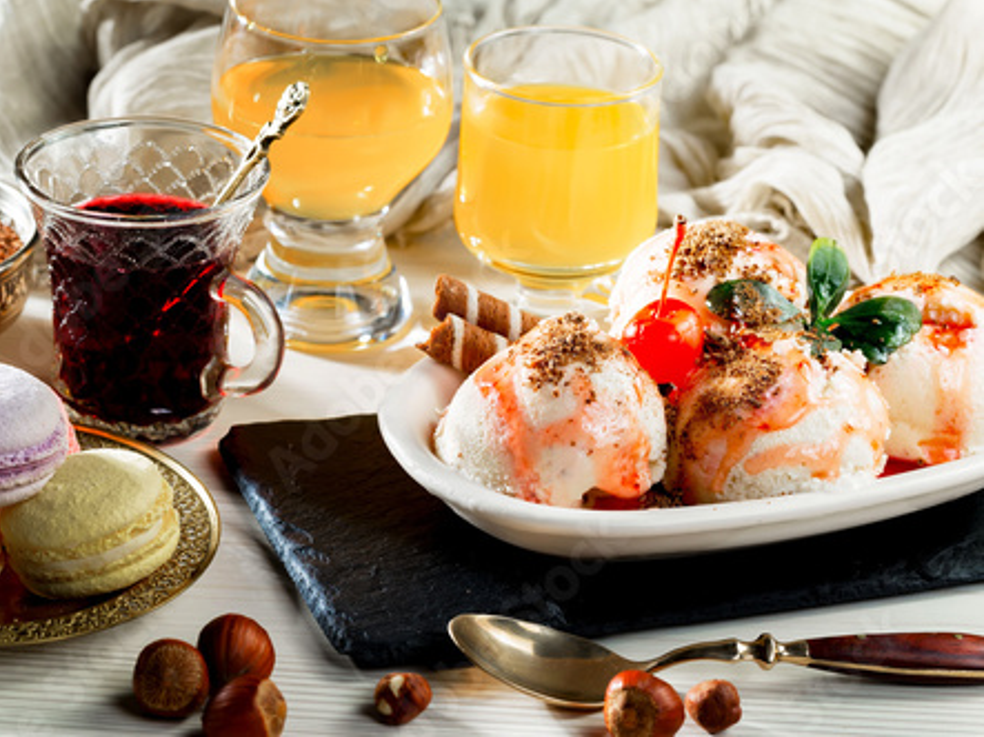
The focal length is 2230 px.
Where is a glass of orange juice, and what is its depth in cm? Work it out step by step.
Pixel: (558, 156)
Opposite edges: (547, 311), (565, 27)
Apparent size = sqrt((565 - 547)^2 + (311 - 27)^2) = 285 px
True size: about 9.2 cm
Depth = focal length * true size / apparent size = 2230 * 9.2 / 285 = 72.0 cm
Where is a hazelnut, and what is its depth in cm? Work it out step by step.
Pixel: (236, 649)
Opposite edges: (198, 638), (274, 660)
Apparent size = sqrt((274 - 198)^2 + (660 - 638)^2) = 79 px
True size: about 1.9 cm
Depth = focal length * true size / apparent size = 2230 * 1.9 / 79 = 53.6 cm
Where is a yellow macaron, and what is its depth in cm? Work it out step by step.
Pixel: (92, 525)
Opposite edges: (9, 562), (172, 491)
Apparent size = sqrt((172 - 9)^2 + (562 - 491)^2) = 178 px
True size: about 4.4 cm
Depth = focal length * true size / apparent size = 2230 * 4.4 / 178 = 55.1 cm
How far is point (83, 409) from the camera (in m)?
0.65
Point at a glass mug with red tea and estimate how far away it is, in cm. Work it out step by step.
Pixel: (147, 271)
Opposite edges: (121, 120), (178, 436)
Apparent size = sqrt((178 - 121)^2 + (436 - 120)^2) = 321 px
True size: about 9.2 cm
Depth = focal length * true size / apparent size = 2230 * 9.2 / 321 = 63.9 cm
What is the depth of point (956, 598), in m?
0.59
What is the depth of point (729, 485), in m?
0.58
